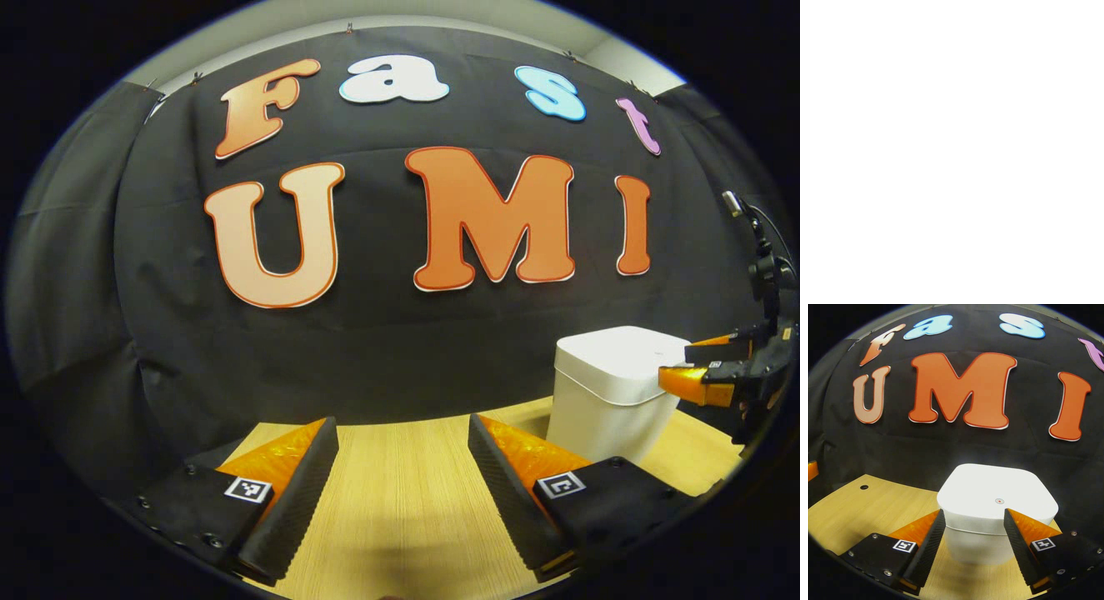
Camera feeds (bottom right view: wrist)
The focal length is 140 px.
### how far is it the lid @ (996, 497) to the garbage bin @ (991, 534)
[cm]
roughly 7.0 cm

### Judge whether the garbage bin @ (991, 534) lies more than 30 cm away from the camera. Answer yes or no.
no

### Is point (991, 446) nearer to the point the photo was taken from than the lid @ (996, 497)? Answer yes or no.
no

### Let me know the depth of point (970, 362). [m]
Looks like 0.318 m.

